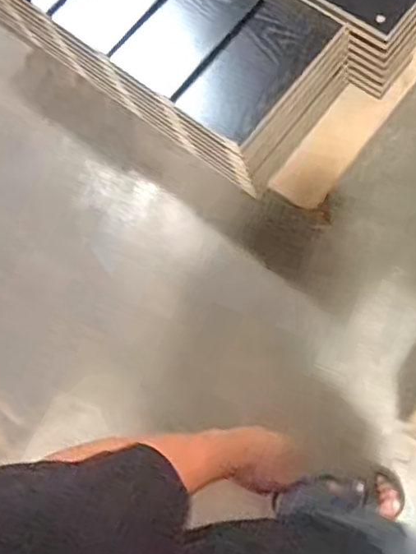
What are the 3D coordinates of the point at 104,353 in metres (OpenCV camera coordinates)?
(-0.207, 0.154, 1.370)

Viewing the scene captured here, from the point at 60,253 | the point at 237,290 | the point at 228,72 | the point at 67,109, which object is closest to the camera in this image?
the point at 228,72

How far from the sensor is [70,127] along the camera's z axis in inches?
69.28

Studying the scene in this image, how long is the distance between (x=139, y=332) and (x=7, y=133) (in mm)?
785

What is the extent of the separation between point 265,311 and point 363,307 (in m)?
0.232

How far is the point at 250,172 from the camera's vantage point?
50.65 inches

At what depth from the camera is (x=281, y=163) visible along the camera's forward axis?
1371mm

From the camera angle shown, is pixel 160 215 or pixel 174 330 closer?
pixel 174 330

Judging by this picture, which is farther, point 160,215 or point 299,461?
point 160,215

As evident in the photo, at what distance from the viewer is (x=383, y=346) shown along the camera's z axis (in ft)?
4.630

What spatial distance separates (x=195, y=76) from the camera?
1.251 meters

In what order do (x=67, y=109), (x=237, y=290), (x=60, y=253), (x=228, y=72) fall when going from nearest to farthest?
1. (x=228, y=72)
2. (x=237, y=290)
3. (x=60, y=253)
4. (x=67, y=109)

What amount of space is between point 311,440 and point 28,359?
2.202 feet

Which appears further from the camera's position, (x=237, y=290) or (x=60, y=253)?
(x=60, y=253)

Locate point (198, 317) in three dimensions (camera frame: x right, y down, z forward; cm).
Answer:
(-1.5, 8.2, 133.1)

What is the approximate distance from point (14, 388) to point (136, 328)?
1.255 ft

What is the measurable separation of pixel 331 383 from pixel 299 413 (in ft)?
0.314

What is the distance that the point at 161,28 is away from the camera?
1.287 meters

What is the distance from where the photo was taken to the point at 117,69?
1.310m

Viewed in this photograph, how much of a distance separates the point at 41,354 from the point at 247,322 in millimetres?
496

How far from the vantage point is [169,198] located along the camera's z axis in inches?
60.33

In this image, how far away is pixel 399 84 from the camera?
55.61 inches

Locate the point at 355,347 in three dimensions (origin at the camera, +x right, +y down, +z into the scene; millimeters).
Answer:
(334, 158, 1415)
